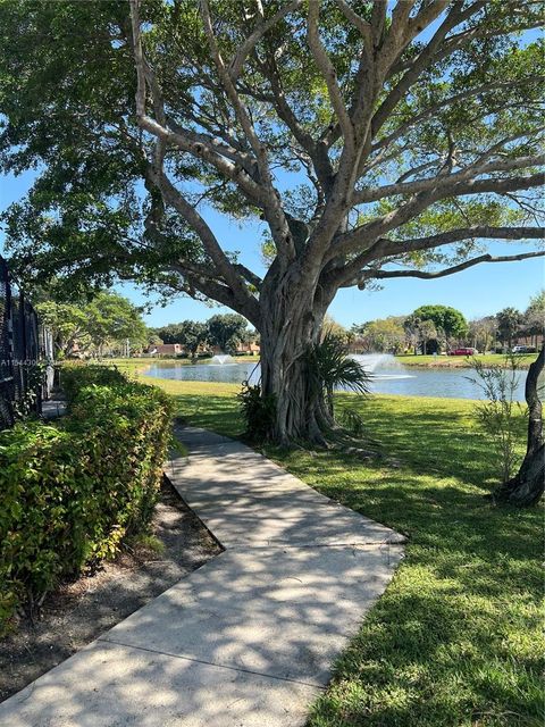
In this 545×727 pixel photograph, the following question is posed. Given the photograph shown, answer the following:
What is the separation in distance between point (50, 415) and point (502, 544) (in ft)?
26.5

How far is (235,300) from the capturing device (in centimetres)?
994

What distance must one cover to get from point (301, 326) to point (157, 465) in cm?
456

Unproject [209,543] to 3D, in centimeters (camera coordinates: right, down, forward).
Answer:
(-53, 153, 464)

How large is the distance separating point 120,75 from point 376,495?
7.84m

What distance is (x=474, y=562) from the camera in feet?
13.3

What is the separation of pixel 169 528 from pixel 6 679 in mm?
2399

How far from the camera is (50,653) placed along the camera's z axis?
2.90 meters

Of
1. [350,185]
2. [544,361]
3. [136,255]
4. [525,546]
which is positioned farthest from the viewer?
[136,255]

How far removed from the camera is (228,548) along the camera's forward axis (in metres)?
4.43

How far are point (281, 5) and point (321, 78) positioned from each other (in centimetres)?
263

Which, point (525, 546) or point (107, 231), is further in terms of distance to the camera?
point (107, 231)

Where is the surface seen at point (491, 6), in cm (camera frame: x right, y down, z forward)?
(329, -538, 824)

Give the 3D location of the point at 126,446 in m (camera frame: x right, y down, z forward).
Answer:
(-1.06, 0.60, 3.97)

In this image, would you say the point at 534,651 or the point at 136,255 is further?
the point at 136,255

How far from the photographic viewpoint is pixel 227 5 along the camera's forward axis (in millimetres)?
8516

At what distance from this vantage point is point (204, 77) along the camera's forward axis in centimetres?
954

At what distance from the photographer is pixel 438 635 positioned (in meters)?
2.99

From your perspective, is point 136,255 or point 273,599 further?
point 136,255

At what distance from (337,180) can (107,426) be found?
489 cm

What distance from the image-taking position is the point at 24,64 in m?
8.95

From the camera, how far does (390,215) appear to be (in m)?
8.02

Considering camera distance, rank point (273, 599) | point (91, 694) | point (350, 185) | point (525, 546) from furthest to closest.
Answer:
point (350, 185) > point (525, 546) > point (273, 599) > point (91, 694)
